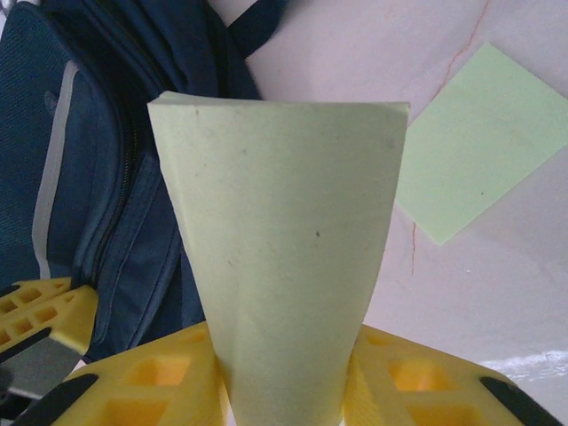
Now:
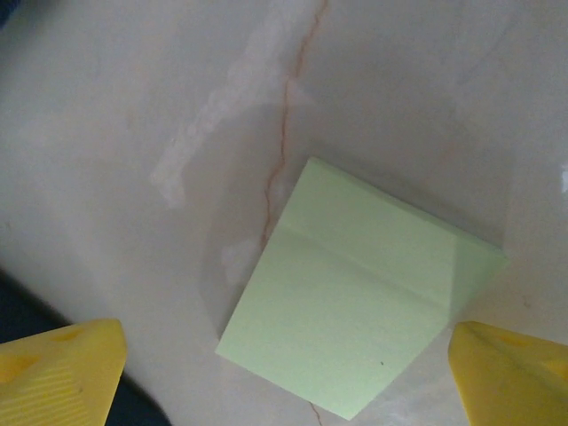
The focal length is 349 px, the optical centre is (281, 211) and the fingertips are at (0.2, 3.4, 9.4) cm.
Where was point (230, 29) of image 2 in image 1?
out of view
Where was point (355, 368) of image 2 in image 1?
[460, 196]
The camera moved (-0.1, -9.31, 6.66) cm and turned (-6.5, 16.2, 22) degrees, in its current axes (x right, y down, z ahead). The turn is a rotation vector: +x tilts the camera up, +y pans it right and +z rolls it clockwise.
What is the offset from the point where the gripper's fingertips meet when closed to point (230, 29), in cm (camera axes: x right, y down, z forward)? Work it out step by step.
In image 1: out of view, so can't triangulate
Depth ≈ 7.5 cm
Right of the camera = (x - centre x) · depth / focal length = (230 - 281) · 7.5 / 349 = -1.1 cm
Down from the camera = (y - centre y) · depth / focal length = (29 - 211) · 7.5 / 349 = -3.9 cm
Offset = (right, down, depth) - fingertips = (-1.1, -3.9, 7.5) - (0.2, 3.4, 9.4) = (-1.3, -7.3, -1.9) cm
Is that point where the fingertips would close? no
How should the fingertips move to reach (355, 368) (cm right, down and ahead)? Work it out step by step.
In image 1: (460, 196)
Lens distortion: small
With the camera's turn undone = (460, 196) rotated by (6.5, -16.2, -22) degrees = (329, 116)
Shift in y = 116 - 368 = -252 px
Pixels from centre = 116 - 211 = -95 px
Depth = (focal length · move down - pixels from centre · move ahead) / shift = (349 · (-9.31) - (-95) · 6.66) / (-252) = (-3249.19 - (-632.7)) / (-252) = -2616.49 / (-252) = 10.4 cm
Right of the camera = (x - centre x) · depth / focal length = (355 - 281) · 10.4 / 349 = 2.2 cm
Down from the camera = (y - centre y) · depth / focal length = (368 - 211) · 10.4 / 349 = 4.7 cm
Offset = (right, down, depth) - fingertips = (2.2, 4.7, 10.4) - (0.2, 3.4, 9.4) = (2.0, 1.3, 1.0) cm
Is that point where the fingertips would close? maybe
